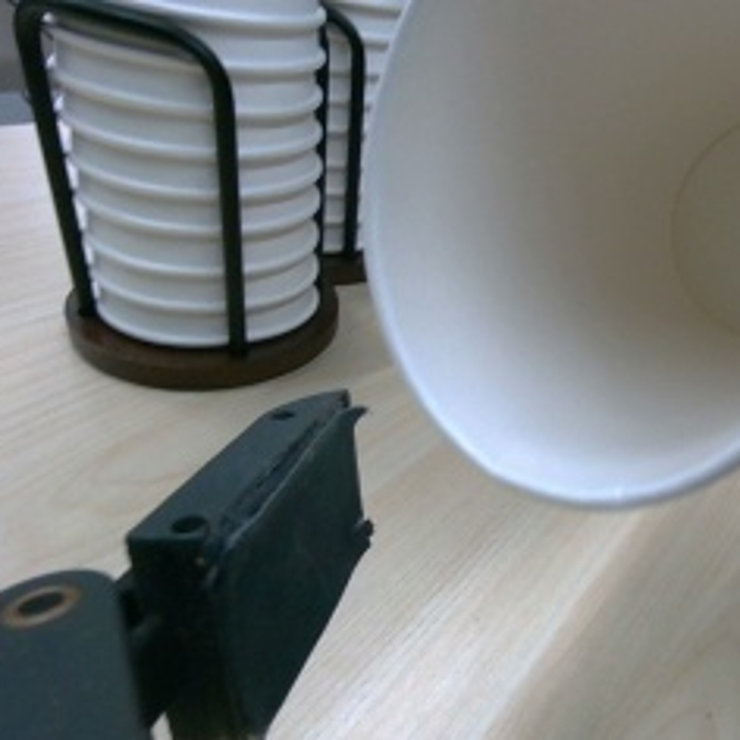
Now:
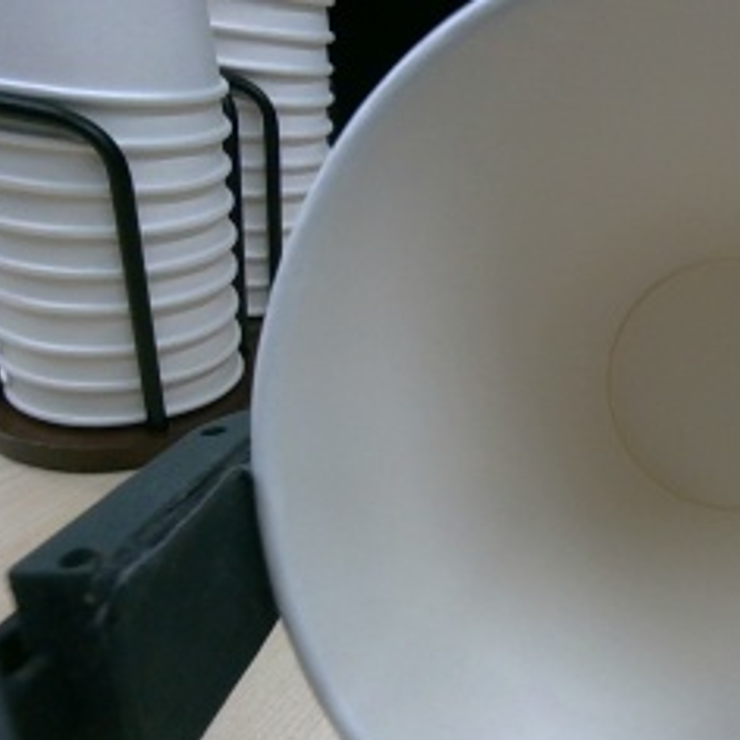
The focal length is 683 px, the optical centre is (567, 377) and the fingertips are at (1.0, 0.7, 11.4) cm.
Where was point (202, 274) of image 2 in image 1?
[289, 203]
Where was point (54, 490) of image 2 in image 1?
[142, 403]
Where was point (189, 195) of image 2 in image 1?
[283, 123]
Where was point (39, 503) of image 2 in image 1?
[128, 414]
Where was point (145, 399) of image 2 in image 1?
[229, 323]
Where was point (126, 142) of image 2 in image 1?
[230, 63]
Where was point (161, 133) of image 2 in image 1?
[262, 57]
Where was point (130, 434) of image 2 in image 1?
[213, 356]
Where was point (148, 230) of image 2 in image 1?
[244, 154]
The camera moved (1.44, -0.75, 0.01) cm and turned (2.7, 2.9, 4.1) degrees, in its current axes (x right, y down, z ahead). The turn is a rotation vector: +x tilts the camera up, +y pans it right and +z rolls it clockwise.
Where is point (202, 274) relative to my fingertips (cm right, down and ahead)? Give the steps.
Same point in image 1: (289, 203)
Lens distortion: small
With the camera's turn undone = (289, 203) rotated by (-2.7, -2.9, -4.1) degrees = (240, 255)
Disparity in x = 240 - 202 = 38 px
Pixels from centre = 240 - 567 = -327 px
Depth = (focal length * move right - pixels from centre * move ahead) / disparity = (683 * 1.44 - (-327) * 0.01) / 38 = (983.52 - (-3.27)) / 38 = 986.79 / 38 = 26.0 cm
Right of the camera = (x - centre x) * depth / focal length = (202 - 567) * 26.0 / 683 = -13.9 cm
Down from the camera = (y - centre y) * depth / focal length = (274 - 377) * 26.0 / 683 = -3.9 cm
Offset = (right, down, depth) - fingertips = (-13.9, -3.9, 26.0) - (1.0, 0.7, 11.4) = (-14.9, -4.6, 14.6) cm
Would closing now pinch that exact spot? no
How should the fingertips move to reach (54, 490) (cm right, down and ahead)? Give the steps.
Same point in image 1: (142, 403)
Lens distortion: small
With the camera's turn undone = (142, 403) rotated by (-2.7, -2.9, -4.1) degrees = (95, 470)
Disparity in x = 95 - 54 = 41 px
Pixels from centre = 95 - 567 = -472 px
Depth = (focal length * move right - pixels from centre * move ahead) / disparity = (683 * 1.44 - (-472) * 0.01) / 41 = (983.52 - (-4.72)) / 41 = 988.24 / 41 = 24.1 cm
Right of the camera ≈ -18.3 cm
Down from the camera ≈ 4.1 cm
Offset = (right, down, depth) - fingertips = (-18.3, 4.1, 24.1) - (1.0, 0.7, 11.4) = (-19.3, 3.4, 12.7) cm
Would closing now pinch that exact spot? no
